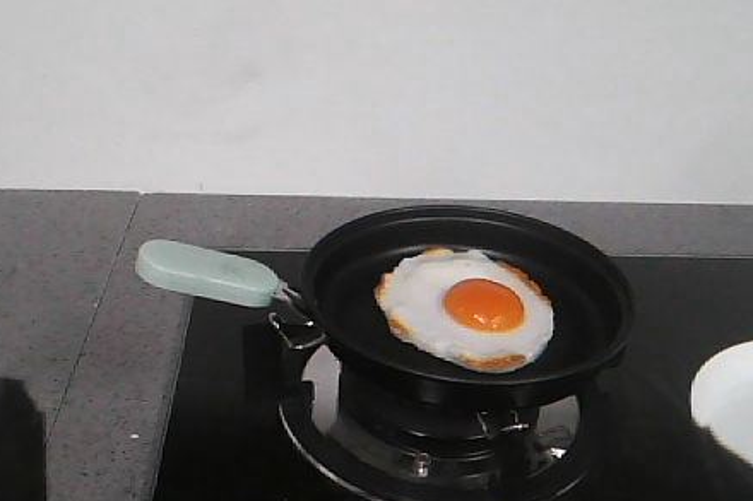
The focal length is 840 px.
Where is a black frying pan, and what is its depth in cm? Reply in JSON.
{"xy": [358, 269], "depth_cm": 46.3}
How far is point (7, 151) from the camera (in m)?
0.67
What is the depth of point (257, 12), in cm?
62.4
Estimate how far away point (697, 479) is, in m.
0.09
